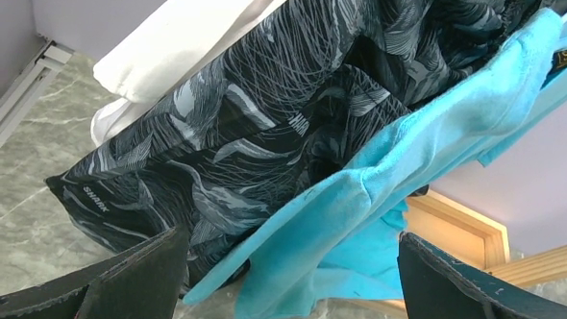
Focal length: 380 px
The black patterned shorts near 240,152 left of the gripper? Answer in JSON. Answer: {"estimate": true}
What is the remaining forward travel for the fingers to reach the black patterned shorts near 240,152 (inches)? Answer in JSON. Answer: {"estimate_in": 2.8}
